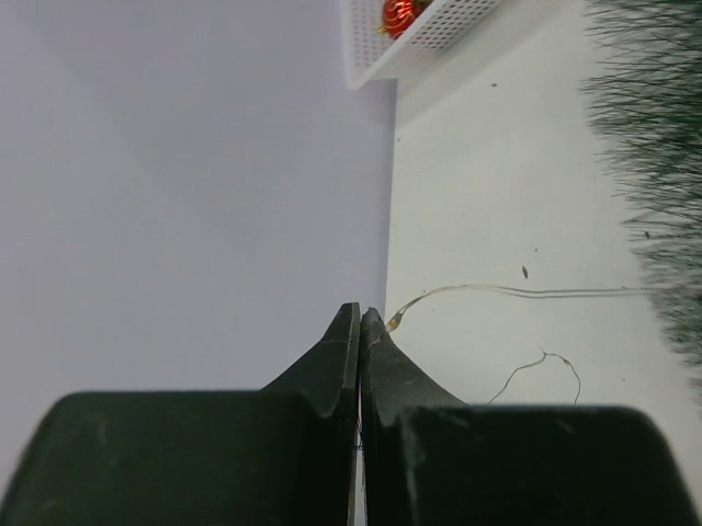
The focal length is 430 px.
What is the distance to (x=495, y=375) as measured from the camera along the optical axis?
50.9 cm

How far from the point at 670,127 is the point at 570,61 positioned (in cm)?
13.0

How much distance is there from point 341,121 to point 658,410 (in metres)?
0.556

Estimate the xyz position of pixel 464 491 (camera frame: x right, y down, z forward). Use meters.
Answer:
(0.007, 0.016, 0.029)

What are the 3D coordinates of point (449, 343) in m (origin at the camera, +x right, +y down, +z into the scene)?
(0.126, 0.109, 0.585)

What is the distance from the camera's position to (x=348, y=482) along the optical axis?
0.070m

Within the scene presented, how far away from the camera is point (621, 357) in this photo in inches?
14.93

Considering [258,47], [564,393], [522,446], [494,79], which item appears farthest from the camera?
[258,47]

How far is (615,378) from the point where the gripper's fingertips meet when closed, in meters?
0.340

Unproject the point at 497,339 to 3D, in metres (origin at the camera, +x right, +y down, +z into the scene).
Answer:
(0.168, 0.090, 0.509)

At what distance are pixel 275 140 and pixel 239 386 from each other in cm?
36.9

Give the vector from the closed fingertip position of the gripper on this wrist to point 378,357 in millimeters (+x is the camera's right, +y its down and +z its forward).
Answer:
(4, 2, -53)

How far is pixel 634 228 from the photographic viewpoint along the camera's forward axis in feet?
1.220

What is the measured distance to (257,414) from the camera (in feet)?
0.108

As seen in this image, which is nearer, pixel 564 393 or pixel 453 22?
pixel 564 393

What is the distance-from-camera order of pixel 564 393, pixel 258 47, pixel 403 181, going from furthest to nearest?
pixel 403 181
pixel 258 47
pixel 564 393

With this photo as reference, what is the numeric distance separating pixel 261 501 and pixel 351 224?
2.228ft

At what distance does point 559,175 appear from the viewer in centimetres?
44.0

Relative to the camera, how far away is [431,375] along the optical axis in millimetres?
615

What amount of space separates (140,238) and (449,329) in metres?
0.430

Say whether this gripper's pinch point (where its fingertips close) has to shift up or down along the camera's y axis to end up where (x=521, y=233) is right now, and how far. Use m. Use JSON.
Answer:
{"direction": "up", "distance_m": 0.053}

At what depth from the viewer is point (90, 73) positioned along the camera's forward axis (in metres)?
0.525

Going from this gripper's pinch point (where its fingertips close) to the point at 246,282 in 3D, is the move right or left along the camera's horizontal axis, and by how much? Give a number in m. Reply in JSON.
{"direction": "left", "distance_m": 0.163}

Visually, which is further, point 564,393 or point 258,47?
point 258,47

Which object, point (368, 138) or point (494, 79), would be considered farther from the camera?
point (368, 138)

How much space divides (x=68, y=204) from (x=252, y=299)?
0.864 ft

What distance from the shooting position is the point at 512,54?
0.499m
